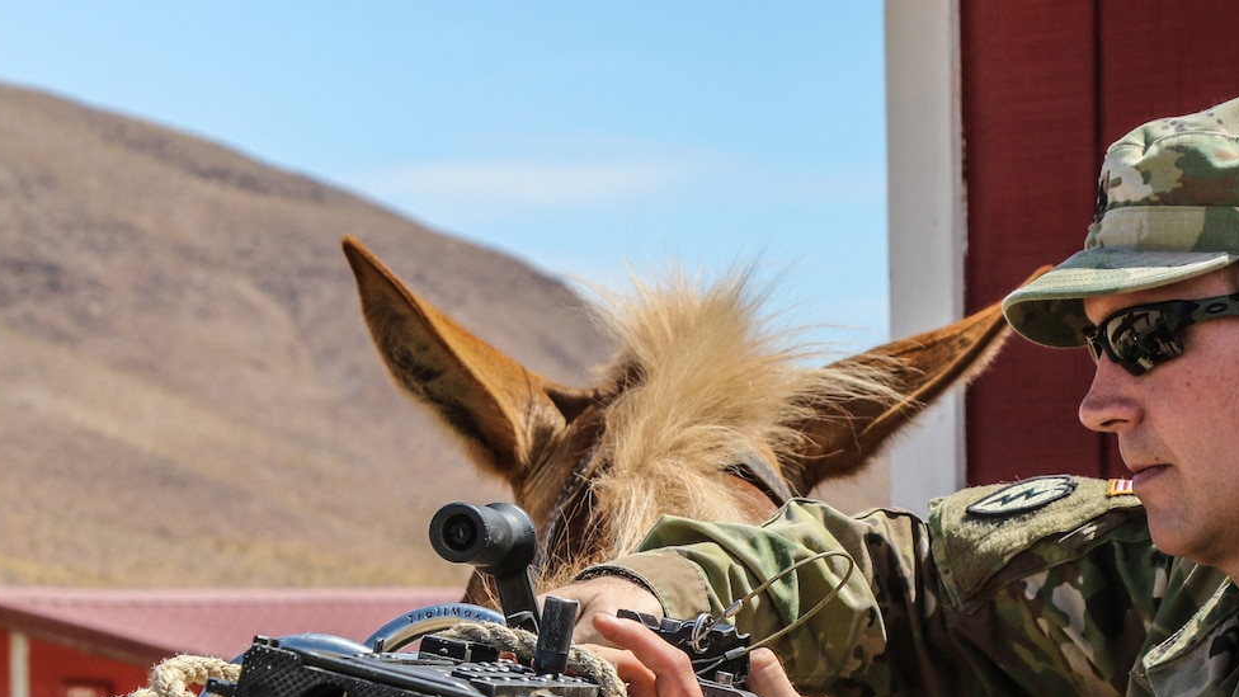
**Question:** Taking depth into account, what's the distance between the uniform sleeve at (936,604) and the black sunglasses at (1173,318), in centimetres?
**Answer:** About 38 centimetres

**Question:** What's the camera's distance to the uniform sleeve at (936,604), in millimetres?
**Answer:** About 2299 millimetres

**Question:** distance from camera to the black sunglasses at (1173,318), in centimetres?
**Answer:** About 200 centimetres

